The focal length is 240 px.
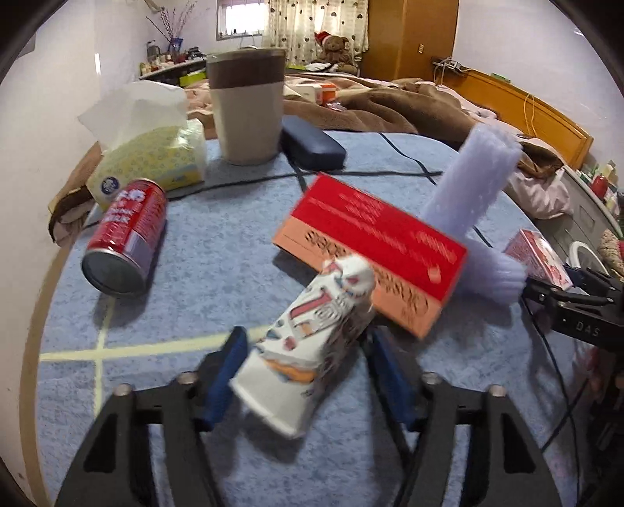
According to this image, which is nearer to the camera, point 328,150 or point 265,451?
point 265,451

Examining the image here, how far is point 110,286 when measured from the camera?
0.393 feet

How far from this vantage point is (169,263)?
0.500 feet

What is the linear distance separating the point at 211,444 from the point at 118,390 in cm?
5.4

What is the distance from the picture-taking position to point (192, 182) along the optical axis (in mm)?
214

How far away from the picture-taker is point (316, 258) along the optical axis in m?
0.139

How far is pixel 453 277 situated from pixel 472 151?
2.77 inches

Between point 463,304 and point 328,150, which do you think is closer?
point 463,304

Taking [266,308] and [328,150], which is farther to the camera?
[328,150]

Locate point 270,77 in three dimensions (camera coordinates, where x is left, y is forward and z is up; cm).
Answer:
(3.7, 17.8, 18.7)

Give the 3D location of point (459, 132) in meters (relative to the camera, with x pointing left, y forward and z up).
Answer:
(-0.433, 0.504, 0.391)

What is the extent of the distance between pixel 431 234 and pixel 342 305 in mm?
70

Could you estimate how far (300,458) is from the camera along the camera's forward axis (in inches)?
3.38

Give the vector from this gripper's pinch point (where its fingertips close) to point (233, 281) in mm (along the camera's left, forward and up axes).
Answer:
(47, 16, 27)

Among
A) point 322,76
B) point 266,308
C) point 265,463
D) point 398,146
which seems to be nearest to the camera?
point 265,463

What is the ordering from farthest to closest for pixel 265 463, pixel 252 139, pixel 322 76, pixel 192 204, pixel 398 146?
pixel 322 76 → pixel 398 146 → pixel 252 139 → pixel 192 204 → pixel 265 463

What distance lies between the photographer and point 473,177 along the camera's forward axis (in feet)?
0.336

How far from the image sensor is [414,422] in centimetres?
5.9

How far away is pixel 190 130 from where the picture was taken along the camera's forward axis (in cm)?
19.9

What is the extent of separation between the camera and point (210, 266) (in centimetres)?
15.2

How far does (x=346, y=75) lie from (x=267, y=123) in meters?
1.641

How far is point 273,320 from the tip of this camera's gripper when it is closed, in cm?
2.0

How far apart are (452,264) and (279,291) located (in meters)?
0.101

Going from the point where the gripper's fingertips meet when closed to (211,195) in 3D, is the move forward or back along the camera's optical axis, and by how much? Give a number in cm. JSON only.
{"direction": "forward", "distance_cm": 7.3}

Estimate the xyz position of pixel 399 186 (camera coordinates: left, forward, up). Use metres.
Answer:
(-0.096, 0.230, 0.087)

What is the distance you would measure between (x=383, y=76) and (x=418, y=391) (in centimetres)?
234.6

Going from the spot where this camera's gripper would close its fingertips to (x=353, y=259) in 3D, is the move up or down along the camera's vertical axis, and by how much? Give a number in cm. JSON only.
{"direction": "up", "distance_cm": 3.9}
